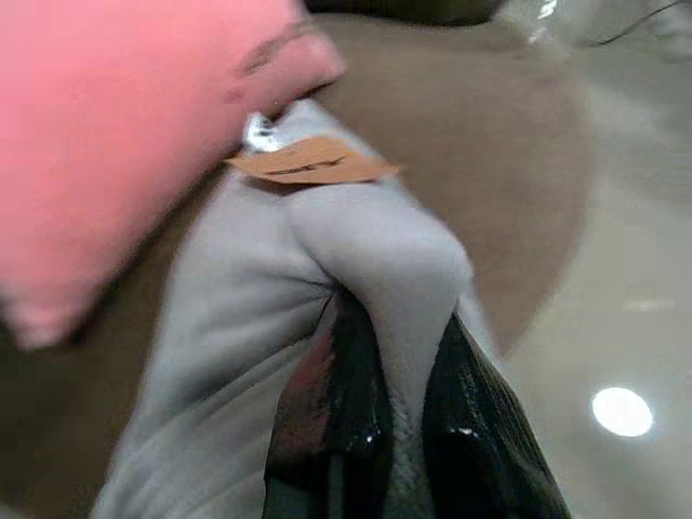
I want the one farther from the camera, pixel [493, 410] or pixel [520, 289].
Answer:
Pixel [520, 289]
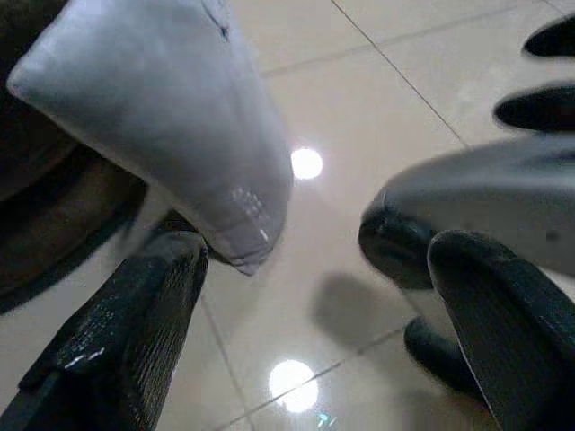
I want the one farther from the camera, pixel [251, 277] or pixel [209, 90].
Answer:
Pixel [251, 277]
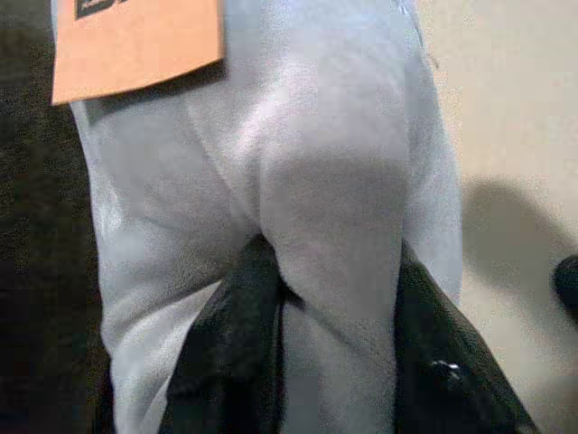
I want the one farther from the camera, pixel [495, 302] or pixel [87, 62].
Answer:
Pixel [495, 302]
